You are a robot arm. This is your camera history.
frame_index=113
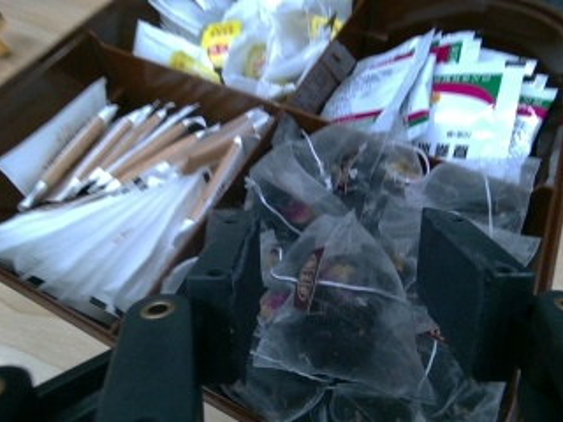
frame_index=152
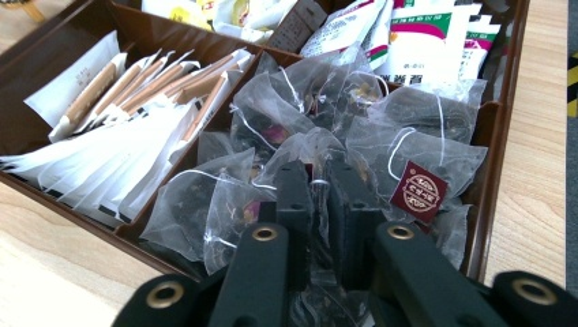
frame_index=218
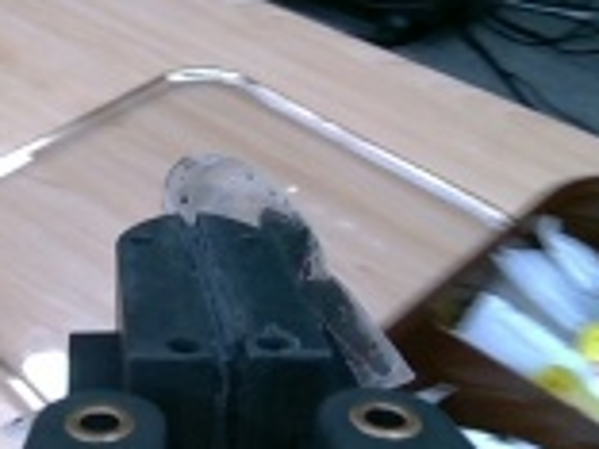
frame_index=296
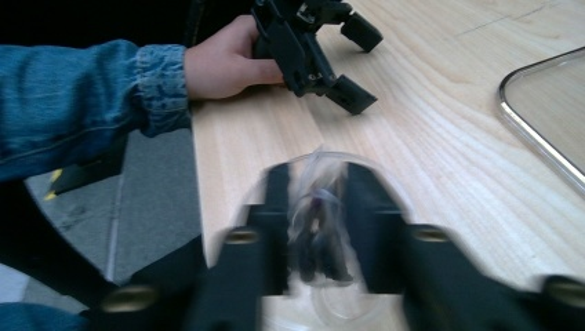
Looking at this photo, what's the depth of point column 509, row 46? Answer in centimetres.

28.0

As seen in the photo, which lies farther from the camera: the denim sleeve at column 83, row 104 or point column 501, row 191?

denim sleeve at column 83, row 104

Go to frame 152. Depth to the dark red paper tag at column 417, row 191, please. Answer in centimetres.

12.2

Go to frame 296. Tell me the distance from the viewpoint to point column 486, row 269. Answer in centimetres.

17.4

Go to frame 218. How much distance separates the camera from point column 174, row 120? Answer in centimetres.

50.5

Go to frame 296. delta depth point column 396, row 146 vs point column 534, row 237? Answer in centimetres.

6.1

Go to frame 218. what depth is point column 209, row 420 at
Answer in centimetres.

8.0

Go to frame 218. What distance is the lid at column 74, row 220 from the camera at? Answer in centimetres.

43.0

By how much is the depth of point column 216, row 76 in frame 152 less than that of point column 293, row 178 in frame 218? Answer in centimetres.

31.4

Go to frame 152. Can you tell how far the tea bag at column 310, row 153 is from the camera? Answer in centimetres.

11.3

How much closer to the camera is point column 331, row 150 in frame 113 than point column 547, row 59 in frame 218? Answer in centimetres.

167.6

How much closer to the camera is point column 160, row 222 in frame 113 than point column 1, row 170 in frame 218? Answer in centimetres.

29.6

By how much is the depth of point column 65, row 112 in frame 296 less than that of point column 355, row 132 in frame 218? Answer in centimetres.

23.7

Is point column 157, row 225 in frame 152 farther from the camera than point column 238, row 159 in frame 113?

nope

